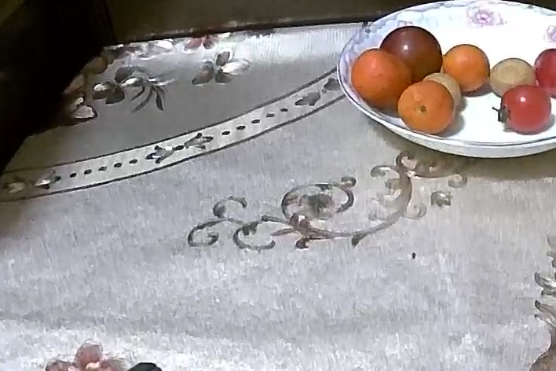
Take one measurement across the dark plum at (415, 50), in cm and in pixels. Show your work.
Real size ≈ 3.7 cm
Opposite edges: (395, 29), (437, 72)
Size in the image = √((437 - 395)² + (72 - 29)²) = 60 px
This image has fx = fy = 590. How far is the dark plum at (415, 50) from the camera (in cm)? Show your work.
Depth = focal length × real size / size in the image = 590 × 3.7 / 60 = 36.4 cm
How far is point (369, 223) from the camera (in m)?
0.295
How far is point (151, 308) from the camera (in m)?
0.261
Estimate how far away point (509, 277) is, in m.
0.262
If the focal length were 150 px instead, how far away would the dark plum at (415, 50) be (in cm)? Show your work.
Depth = focal length × real size / size in the image = 150 × 3.7 / 60 = 9.2 cm
